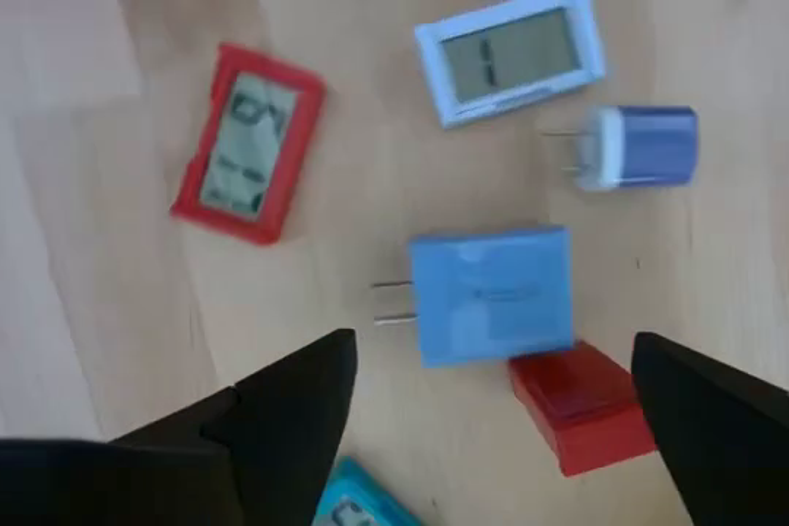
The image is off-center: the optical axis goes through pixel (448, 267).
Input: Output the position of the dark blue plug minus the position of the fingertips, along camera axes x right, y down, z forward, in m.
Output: (0.055, -0.060, 0.049)
